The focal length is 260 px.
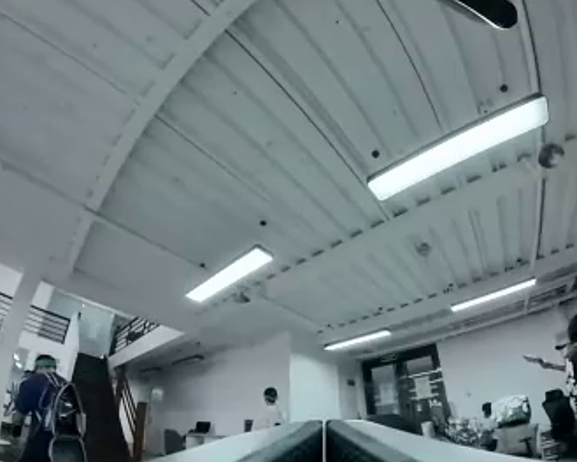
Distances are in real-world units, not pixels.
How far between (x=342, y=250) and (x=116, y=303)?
10.129 feet

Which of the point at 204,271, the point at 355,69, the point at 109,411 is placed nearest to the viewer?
the point at 355,69

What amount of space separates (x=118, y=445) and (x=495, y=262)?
23.817 ft

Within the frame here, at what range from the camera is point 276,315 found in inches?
155.52

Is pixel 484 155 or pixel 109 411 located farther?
pixel 109 411

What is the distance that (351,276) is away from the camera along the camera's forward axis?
3164 mm

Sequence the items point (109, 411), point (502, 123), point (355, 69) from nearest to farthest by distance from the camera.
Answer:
1. point (502, 123)
2. point (355, 69)
3. point (109, 411)

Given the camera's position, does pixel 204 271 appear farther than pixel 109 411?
No

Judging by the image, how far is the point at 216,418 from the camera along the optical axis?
398.4 centimetres

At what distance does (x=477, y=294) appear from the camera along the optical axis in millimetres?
3123

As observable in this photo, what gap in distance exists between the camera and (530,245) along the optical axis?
8.370 ft

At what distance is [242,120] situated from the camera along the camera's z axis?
1761 mm

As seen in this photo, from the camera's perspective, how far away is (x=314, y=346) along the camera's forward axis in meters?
4.442

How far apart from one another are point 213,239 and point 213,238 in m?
0.031

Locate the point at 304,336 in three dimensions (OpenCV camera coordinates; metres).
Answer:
(0.257, 1.839, 4.381)

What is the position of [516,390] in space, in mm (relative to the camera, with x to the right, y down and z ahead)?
(3857, 2512, 2943)

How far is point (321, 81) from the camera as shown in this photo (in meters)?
1.565

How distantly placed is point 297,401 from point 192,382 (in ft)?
8.371

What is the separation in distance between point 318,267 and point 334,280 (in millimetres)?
569

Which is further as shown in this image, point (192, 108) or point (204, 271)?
point (204, 271)

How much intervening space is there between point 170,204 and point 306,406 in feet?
11.551

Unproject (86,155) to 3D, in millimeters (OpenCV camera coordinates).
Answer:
(-1556, -647, 1864)

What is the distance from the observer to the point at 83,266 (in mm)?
2961
